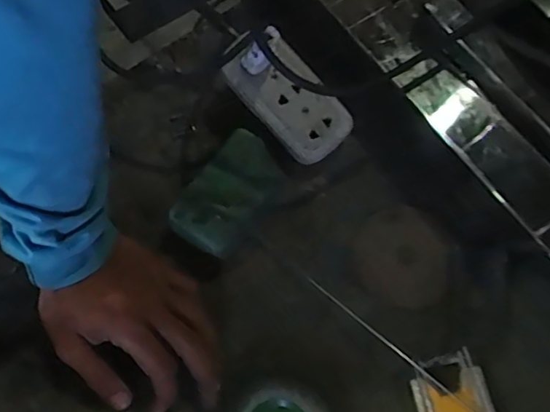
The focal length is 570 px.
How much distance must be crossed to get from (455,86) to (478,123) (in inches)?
1.31

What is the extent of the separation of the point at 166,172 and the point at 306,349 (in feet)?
0.621

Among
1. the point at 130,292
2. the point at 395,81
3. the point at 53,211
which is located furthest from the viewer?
the point at 395,81

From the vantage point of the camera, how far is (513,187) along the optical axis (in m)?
0.435

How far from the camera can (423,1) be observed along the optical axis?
0.465 meters

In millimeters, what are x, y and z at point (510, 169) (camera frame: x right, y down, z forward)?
(177, -28, 442)

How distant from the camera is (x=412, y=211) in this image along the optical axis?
473 mm

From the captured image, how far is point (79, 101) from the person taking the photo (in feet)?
1.026

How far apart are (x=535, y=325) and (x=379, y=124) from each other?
0.199m

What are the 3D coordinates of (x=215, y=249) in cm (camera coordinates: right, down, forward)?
(-4.5, 3.3, 43.7)

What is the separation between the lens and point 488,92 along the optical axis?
448 millimetres

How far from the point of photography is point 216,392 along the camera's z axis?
1.379 ft

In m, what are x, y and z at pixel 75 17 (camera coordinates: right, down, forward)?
(-0.096, -0.091, 0.271)

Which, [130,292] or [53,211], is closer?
[53,211]

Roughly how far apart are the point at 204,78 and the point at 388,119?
0.551 feet

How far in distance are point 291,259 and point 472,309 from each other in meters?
0.141

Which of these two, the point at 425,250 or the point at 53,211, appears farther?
the point at 425,250

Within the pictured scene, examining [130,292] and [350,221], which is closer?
[130,292]

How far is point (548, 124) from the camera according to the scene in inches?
16.93

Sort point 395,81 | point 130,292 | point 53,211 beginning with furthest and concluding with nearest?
point 395,81 > point 130,292 > point 53,211

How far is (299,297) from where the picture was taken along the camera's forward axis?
17.86 inches

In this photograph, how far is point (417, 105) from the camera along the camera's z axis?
0.448 meters

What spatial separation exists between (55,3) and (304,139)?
254 mm
